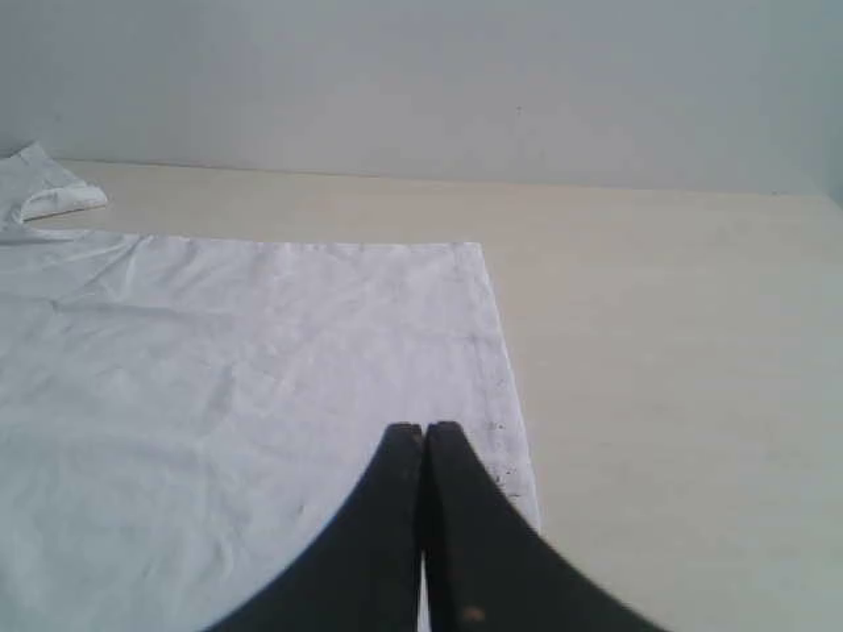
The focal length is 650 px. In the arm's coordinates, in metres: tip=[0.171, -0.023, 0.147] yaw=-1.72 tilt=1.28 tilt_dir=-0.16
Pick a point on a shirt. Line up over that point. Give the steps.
Shirt: at (236, 383)
Spot straight below the gripper: below the picture
Offset right in the picture ≈ -0.102 m
Offset up in the picture ≈ 0.208 m
Picture right, in the arm's axes = (cos(yaw), sin(yaw)) = (cos(-1.72), sin(-1.72)) = (-0.149, -0.989)
Picture up, in the arm's axes = (-sin(yaw), cos(yaw)) = (0.989, -0.149)
Move = offset right × picture right + offset up × picture up = -0.102 × (-0.149, -0.989) + 0.208 × (0.989, -0.149) = (0.221, 0.070) m
New position = tip + move = (0.171, -0.023) + (0.221, 0.070) = (0.392, 0.047) m
Length of the move = √(0.221² + 0.070²) = 0.232 m
Lined up already (within 0.02 m)? 0.232 ≥ 0.02, so no
